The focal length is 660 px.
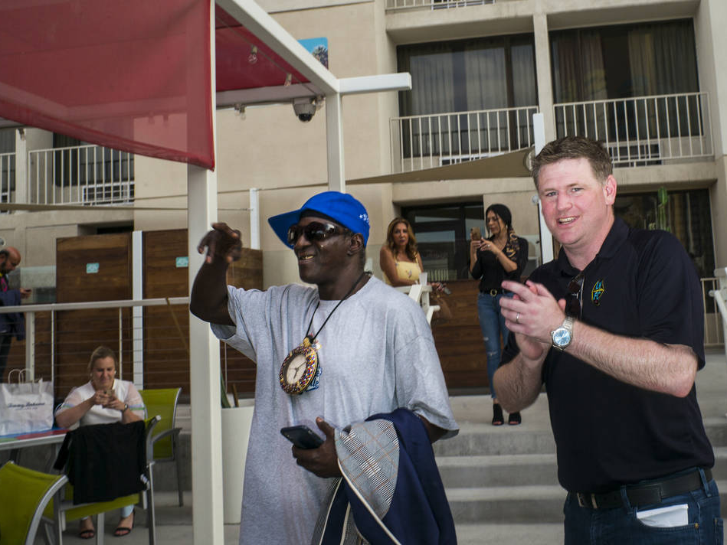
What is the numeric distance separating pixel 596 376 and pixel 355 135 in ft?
29.8

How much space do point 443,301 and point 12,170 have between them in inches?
429

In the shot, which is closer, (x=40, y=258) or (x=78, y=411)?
(x=78, y=411)

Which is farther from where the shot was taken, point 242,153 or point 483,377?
point 242,153

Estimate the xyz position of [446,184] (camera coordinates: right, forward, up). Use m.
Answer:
(1.36, 10.79, 1.45)

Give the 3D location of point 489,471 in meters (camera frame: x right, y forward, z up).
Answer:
(0.90, 4.68, -1.42)

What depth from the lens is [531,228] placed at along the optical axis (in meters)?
10.5

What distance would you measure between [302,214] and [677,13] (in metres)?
11.4

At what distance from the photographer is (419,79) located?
12002mm

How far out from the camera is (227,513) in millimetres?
3942

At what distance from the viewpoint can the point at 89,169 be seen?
12770 millimetres

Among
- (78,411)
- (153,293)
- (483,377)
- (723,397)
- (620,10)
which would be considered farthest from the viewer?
(620,10)

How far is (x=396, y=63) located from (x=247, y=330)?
1075cm

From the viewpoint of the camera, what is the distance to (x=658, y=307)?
4.99 feet

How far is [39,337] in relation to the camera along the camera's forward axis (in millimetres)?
9520

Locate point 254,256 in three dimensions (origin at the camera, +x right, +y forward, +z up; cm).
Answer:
(-164, 997, 24)

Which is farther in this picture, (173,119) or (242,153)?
(242,153)

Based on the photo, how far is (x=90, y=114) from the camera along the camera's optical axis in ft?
7.36

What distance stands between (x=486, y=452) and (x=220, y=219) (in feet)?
21.7

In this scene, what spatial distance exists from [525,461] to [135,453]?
2624mm

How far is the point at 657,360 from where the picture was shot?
141cm

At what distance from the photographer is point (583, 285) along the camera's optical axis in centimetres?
174

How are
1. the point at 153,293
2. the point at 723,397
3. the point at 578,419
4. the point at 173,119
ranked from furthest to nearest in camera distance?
1. the point at 153,293
2. the point at 723,397
3. the point at 173,119
4. the point at 578,419
